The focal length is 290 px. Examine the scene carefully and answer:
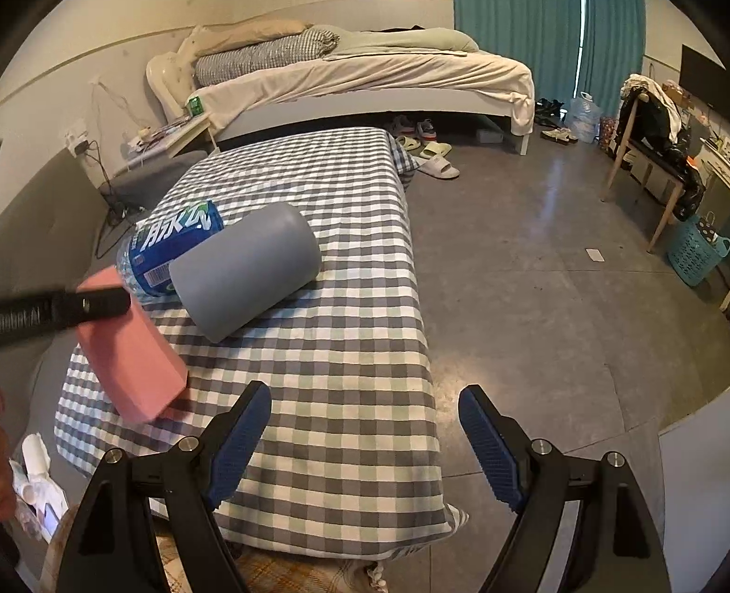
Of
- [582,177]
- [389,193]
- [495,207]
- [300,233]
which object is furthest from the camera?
[582,177]

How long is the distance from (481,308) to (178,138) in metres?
1.42

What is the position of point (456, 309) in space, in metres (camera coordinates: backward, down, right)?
(-0.820, 0.037, 0.267)

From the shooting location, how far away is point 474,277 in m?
0.89

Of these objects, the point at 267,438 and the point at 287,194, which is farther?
the point at 287,194

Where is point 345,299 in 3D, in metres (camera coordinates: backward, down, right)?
(-0.220, 0.002, -0.015)

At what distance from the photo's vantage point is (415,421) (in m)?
0.16

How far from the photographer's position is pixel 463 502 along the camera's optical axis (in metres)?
0.50

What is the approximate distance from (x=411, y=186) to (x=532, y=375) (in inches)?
37.66

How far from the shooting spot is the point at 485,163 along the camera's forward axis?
4.529 feet

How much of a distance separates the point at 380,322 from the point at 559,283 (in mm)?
924

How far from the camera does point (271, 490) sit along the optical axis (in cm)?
13.6

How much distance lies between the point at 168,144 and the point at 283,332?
124.7cm

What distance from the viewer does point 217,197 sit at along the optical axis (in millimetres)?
359

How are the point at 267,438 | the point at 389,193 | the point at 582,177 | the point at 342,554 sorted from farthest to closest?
1. the point at 582,177
2. the point at 389,193
3. the point at 267,438
4. the point at 342,554

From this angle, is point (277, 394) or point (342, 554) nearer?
point (342, 554)

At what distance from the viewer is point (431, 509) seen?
0.411 ft

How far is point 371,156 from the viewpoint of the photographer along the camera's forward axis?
0.38 m

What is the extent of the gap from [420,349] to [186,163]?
981 millimetres

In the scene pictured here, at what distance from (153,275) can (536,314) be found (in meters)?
0.92

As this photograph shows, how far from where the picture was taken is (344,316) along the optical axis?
0.21 m

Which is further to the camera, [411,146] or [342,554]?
[411,146]

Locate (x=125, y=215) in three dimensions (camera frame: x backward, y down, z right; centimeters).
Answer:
(-83.2, -33.8, -95.7)
